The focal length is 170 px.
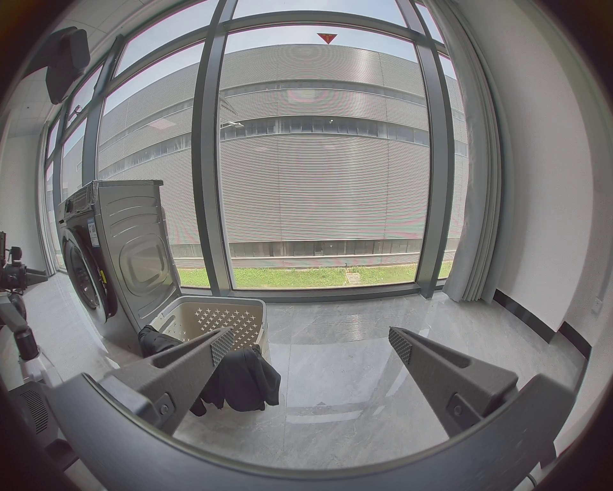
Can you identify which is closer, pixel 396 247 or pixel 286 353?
pixel 286 353

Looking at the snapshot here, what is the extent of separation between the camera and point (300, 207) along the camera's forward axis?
98.6cm

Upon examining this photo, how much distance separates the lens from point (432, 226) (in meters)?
0.98

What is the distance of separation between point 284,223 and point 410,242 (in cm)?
88.9

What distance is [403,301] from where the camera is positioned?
3.406ft

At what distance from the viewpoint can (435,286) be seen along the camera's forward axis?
1001mm

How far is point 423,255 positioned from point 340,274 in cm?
64.1

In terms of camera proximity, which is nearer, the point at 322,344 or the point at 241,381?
the point at 241,381

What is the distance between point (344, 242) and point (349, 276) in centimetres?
25.6

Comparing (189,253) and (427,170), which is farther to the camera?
(189,253)

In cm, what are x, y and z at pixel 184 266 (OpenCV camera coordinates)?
(-93.0, 15.7, 107.6)

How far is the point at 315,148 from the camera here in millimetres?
880

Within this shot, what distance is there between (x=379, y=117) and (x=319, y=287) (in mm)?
1199

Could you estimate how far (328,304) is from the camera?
1.07 metres

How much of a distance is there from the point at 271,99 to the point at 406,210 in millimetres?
1104

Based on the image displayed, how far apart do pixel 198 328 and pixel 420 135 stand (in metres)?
1.65

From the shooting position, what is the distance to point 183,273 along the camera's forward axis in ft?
3.59

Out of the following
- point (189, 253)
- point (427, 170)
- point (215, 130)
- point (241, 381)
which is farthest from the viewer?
point (189, 253)

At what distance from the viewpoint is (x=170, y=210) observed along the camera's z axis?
3.105 feet

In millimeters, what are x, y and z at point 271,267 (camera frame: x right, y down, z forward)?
(-240, 148, 1100)

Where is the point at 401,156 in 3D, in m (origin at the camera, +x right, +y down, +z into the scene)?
(0.600, -0.568, 0.899)

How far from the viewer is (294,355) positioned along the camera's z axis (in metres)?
0.68

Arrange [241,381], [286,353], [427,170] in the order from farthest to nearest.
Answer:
[427,170] > [286,353] > [241,381]
